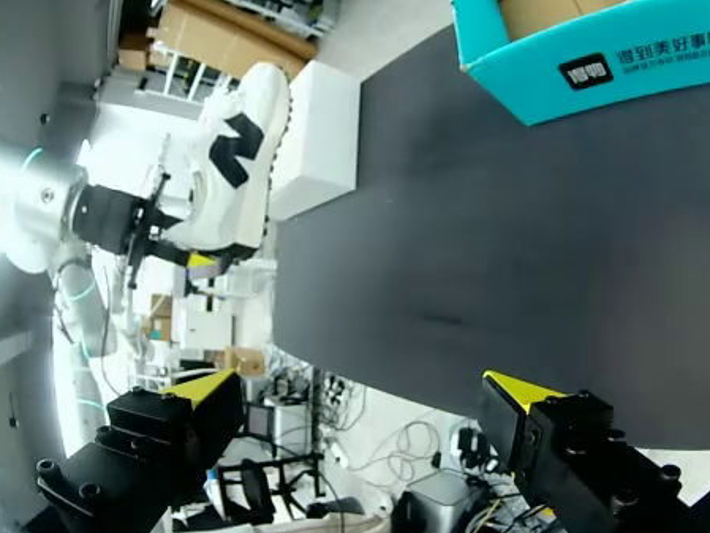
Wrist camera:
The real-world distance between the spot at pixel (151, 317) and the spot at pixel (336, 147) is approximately 4108 mm.
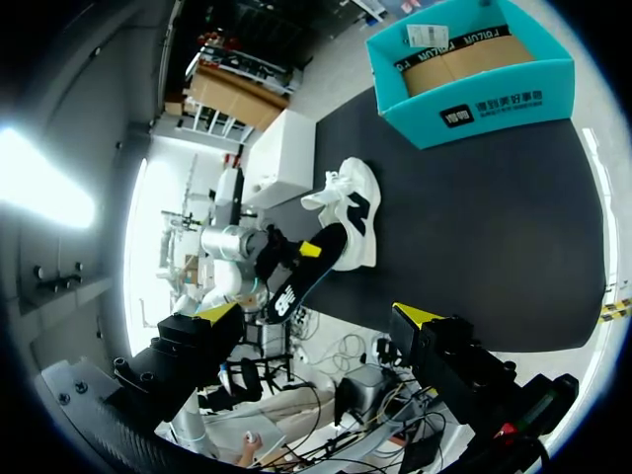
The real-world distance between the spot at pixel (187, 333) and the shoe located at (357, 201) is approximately 443 mm.
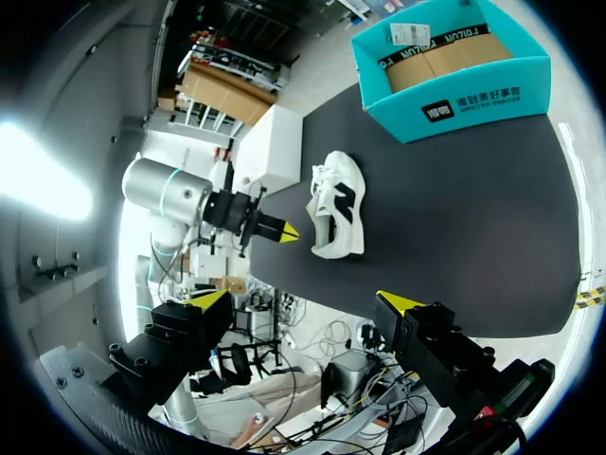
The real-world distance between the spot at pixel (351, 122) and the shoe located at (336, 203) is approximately 287 mm.
